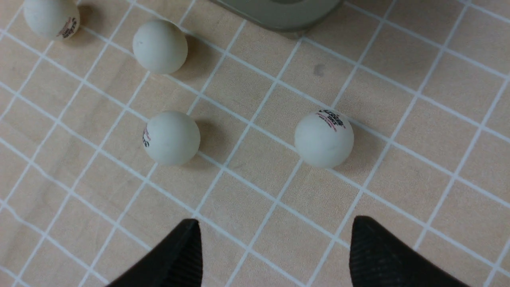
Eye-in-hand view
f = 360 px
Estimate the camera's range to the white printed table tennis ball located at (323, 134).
Along the camera's viewing axis, the white printed table tennis ball located at (323, 134) is 0.23 m out.
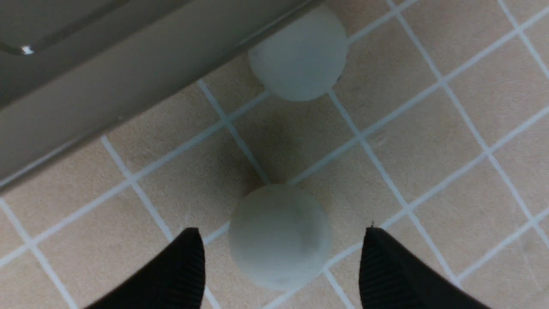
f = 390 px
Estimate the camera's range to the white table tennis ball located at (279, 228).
Along the camera's viewing axis, the white table tennis ball located at (279, 228) is 0.14 m out.
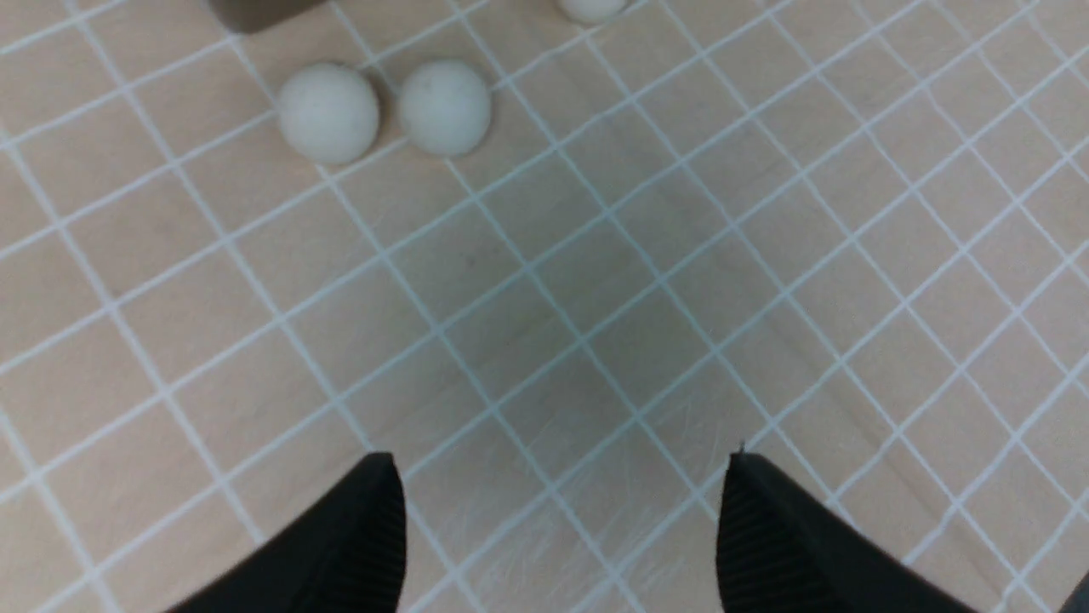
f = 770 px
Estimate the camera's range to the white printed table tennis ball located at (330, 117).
Along the camera's viewing axis, the white printed table tennis ball located at (330, 117) is 0.30 m out.
